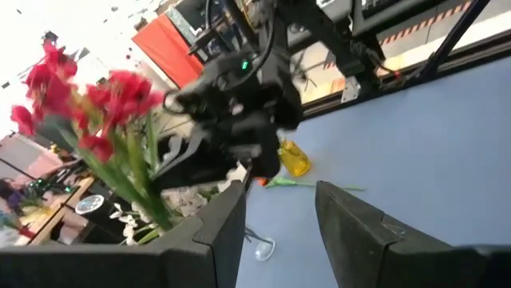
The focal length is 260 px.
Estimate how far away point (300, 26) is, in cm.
55.0
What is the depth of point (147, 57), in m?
5.131
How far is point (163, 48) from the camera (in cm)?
512.9
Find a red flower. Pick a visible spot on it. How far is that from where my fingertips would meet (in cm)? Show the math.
Where the fingertips would meet: at (281, 191), depth ≈ 11.0 cm
Red flower: at (94, 143), depth ≈ 21.2 cm
Ahead = object depth - fingertip depth = 21.2 - 11.0 = 10.2 cm
Right of the fingertips ≈ -14.5 cm
Down from the fingertips ≈ -2.1 cm
Distance = √(ahead² + right² + down²) = √(10.2² + (-14.5)² + (-2.1)²) = 17.9 cm
